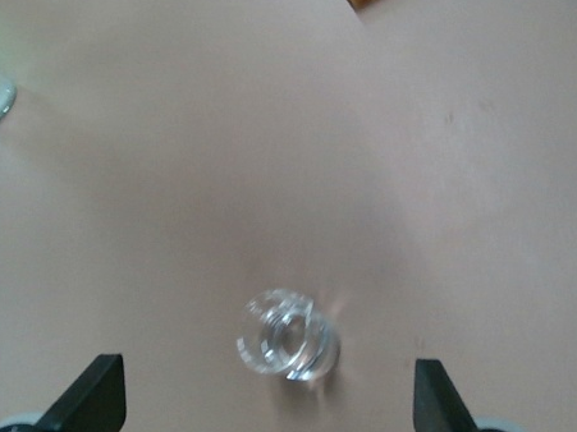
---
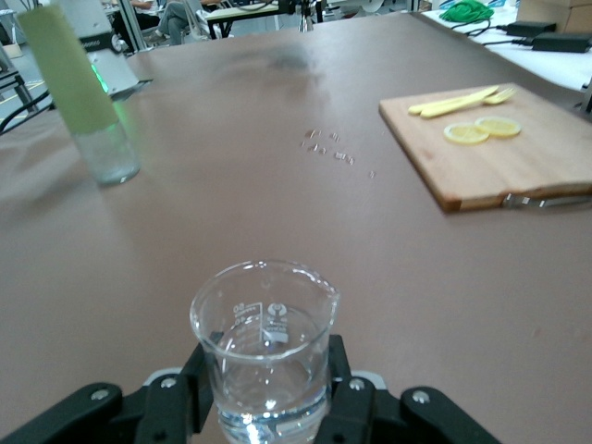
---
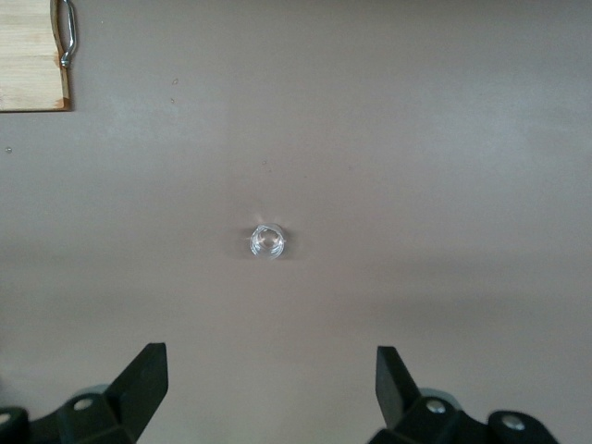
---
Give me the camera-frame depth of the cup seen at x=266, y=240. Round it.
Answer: Approximately 57 cm
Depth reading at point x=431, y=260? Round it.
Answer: Approximately 58 cm
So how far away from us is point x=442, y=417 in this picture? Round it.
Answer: Approximately 10 cm
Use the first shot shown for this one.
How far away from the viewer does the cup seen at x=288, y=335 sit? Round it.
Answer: Approximately 35 cm
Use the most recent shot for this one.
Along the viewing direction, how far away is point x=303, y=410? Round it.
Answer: Approximately 61 cm
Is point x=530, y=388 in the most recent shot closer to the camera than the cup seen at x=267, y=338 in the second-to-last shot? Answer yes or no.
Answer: No
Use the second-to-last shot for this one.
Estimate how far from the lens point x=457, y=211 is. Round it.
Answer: Approximately 38 cm
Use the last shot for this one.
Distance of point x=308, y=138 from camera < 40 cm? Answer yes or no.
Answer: No
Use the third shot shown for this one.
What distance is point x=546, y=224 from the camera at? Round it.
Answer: Approximately 57 cm
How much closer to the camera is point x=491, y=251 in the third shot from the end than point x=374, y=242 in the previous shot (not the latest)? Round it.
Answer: 5 cm
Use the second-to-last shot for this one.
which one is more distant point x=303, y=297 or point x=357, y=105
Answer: Point x=357, y=105
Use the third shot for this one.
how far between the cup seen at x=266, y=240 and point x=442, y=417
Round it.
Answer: Approximately 48 cm
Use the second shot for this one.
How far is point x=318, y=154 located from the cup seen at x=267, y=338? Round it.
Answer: Approximately 40 cm
